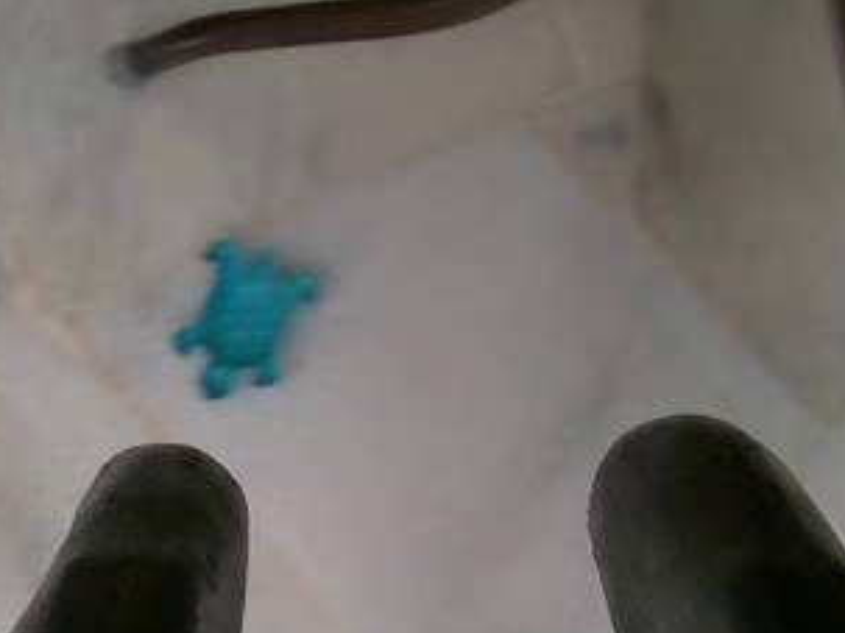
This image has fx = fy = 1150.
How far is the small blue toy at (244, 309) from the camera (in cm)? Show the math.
Physical size ≈ 9.0 cm
Endpoints: (203, 395), (270, 257)
Size in pixels = sqrt((270 - 203)^2 + (395 - 257)^2) = 153 px
Distance from the camera = focal length * physical size / size in pixels = 1150 * 9.0 / 153 = 67.6 cm
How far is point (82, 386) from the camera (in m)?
0.677
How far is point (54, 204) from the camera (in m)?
0.688
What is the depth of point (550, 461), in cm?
66.4
